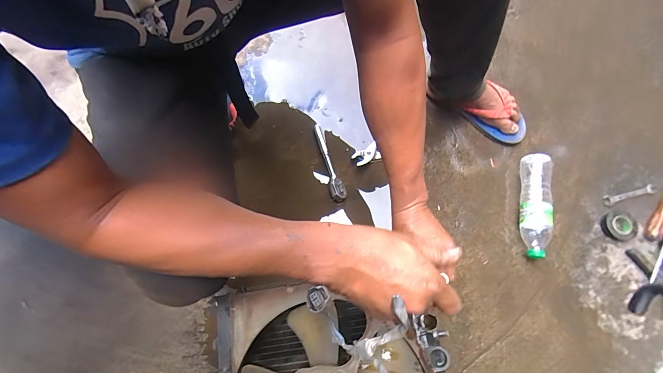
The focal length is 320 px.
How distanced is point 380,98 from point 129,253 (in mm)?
314

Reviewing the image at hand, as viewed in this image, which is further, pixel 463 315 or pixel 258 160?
pixel 258 160

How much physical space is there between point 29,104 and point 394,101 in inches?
13.27

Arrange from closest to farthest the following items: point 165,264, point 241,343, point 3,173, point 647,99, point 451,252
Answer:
1. point 3,173
2. point 165,264
3. point 451,252
4. point 241,343
5. point 647,99

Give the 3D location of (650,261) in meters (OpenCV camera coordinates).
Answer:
(0.659, 0.156, 0.658)

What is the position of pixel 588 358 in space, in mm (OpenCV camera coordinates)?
(492, 329, 608)

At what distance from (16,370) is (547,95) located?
128.2 centimetres

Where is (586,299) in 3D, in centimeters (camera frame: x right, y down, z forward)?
(51.7, 22.8, 64.5)

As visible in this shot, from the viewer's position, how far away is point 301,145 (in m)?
0.75

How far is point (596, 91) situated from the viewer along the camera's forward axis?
2.539ft

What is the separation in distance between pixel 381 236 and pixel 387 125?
0.16 meters

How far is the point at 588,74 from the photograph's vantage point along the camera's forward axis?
0.80 meters

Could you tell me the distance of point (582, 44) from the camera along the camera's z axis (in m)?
0.82

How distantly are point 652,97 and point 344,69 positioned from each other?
2.443ft

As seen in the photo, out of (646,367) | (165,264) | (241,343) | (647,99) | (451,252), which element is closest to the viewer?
(165,264)

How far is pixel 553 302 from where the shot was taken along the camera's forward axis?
640mm

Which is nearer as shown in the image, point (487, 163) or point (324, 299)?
point (324, 299)

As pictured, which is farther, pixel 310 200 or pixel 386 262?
pixel 310 200

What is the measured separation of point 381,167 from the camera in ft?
2.39

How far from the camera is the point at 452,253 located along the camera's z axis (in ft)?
1.09

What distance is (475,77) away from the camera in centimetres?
61.7

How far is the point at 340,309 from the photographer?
1.519 ft

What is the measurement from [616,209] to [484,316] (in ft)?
1.24
